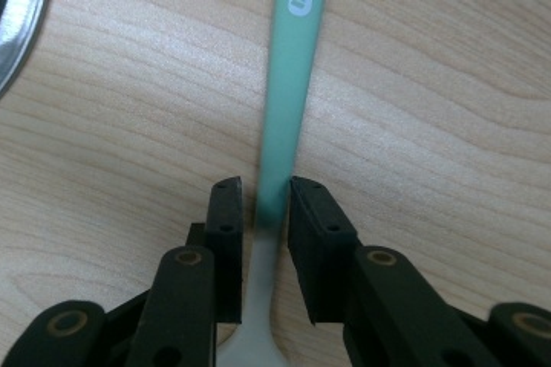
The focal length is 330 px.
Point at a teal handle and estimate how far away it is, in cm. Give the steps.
Position in the image: (282, 132)
Opposite edges: (265, 109), (301, 116)
Size in the image = √((301 - 265)² + (116 - 109)²) = 37 px
Physical size ≈ 1.2 cm
Depth = focal length × physical size / size in the image = 330 × 1.2 / 37 = 10.7 cm
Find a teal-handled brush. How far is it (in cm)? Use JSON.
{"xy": [248, 349], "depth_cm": 10.6}
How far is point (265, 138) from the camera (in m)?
0.106
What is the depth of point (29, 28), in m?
0.104
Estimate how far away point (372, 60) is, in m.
0.106
